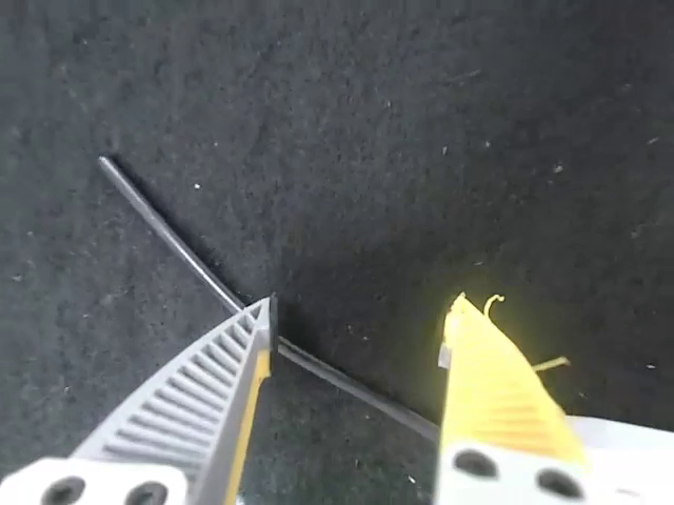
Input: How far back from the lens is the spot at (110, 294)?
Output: Estimated at 12.7 cm.
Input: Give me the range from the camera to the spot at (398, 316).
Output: Approximately 12.7 cm.
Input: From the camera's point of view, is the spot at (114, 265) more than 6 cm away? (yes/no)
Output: yes
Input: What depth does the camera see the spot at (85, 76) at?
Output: Around 12.1 cm.
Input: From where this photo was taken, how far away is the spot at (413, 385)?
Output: It's roughly 12.9 cm from the lens.
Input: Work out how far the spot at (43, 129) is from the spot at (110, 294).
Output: 4.5 cm
